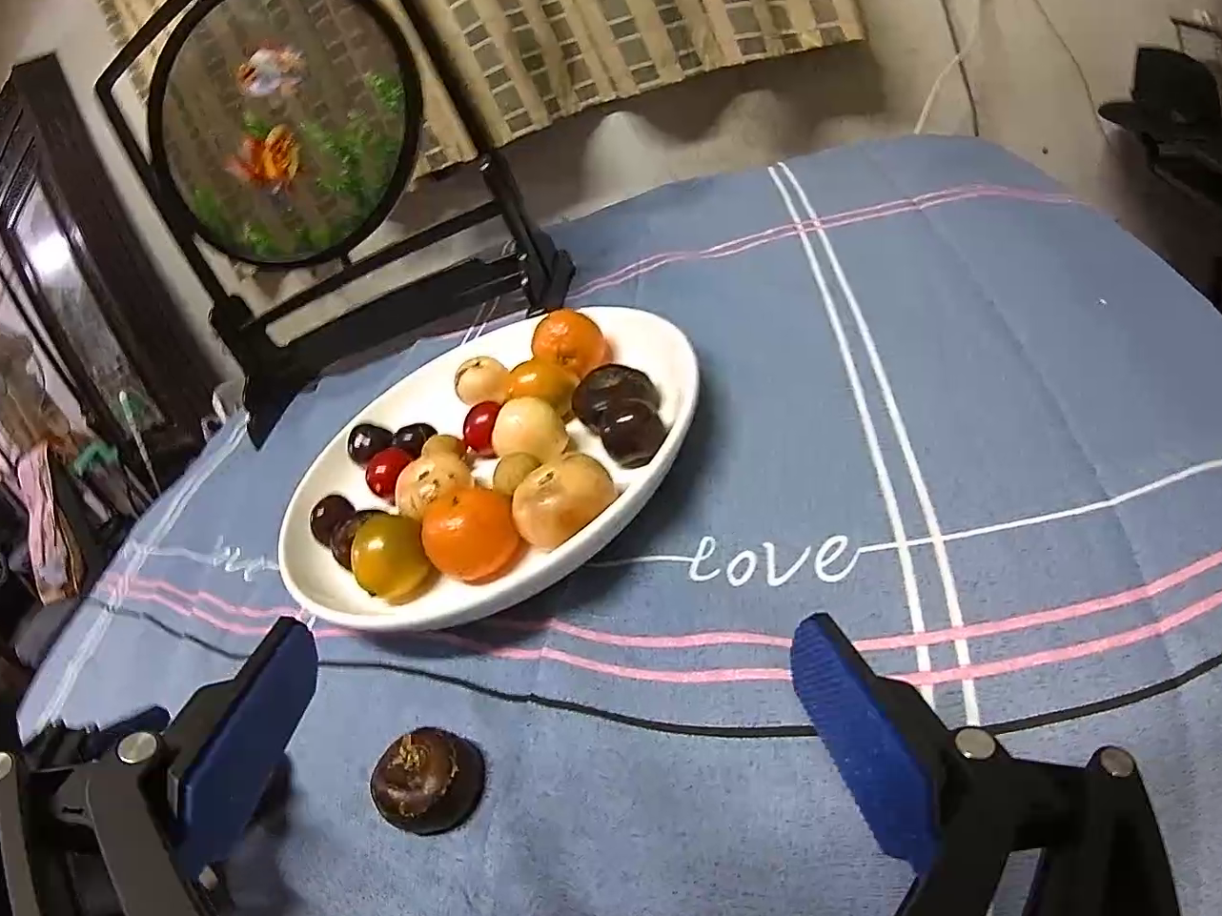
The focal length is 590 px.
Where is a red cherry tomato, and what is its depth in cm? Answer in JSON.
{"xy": [387, 464], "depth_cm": 33.3}
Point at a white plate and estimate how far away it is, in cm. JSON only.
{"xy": [647, 343], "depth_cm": 33.1}
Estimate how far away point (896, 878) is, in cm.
10.5
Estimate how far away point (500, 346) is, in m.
0.407
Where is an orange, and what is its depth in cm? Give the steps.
Location: (472, 541)
Opposite edges: (424, 549), (513, 522)
Size in the image = √((513 − 424)² + (549 − 522)²) = 93 px
Physical size ≈ 4.2 cm
Distance = focal length × physical size ÷ size in the image = 590 × 4.2 ÷ 93 = 26.6 cm
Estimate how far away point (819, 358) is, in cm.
27.3
